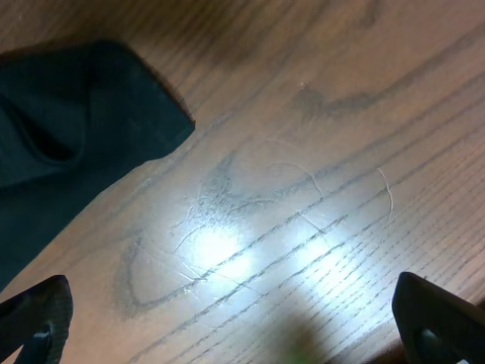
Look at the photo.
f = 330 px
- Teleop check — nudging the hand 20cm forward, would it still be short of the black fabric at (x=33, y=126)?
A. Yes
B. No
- B. No
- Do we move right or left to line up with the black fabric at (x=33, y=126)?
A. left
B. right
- A. left
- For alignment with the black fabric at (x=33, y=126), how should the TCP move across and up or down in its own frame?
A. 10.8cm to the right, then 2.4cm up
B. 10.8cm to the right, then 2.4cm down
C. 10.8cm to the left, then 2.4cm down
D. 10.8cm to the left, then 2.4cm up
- D. 10.8cm to the left, then 2.4cm up
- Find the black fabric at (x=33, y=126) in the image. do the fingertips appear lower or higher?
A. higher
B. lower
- B. lower
